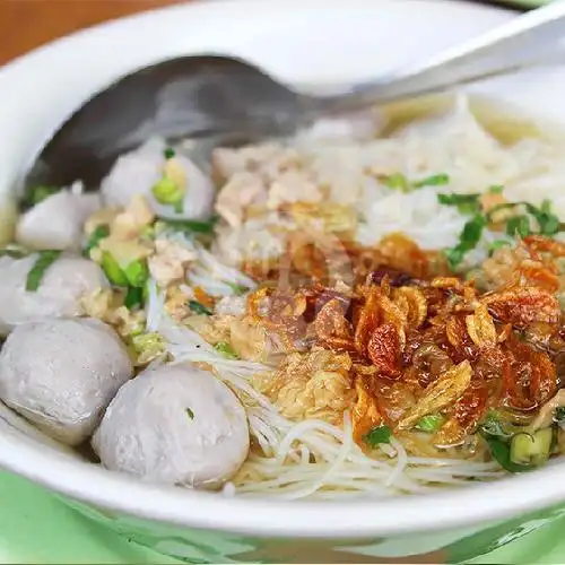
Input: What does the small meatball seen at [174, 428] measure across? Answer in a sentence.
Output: The small meatball seen at [174, 428] has a width of 2.8 centimetres.
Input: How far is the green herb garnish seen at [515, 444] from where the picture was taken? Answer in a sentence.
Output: In this image, the depth of the green herb garnish seen at [515, 444] is roughly 23.6 centimetres.
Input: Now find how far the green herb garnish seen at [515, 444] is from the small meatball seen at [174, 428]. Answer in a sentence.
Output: Taking depth into account, the small meatball seen at [174, 428] and the green herb garnish seen at [515, 444] are 6.6 centimetres apart.
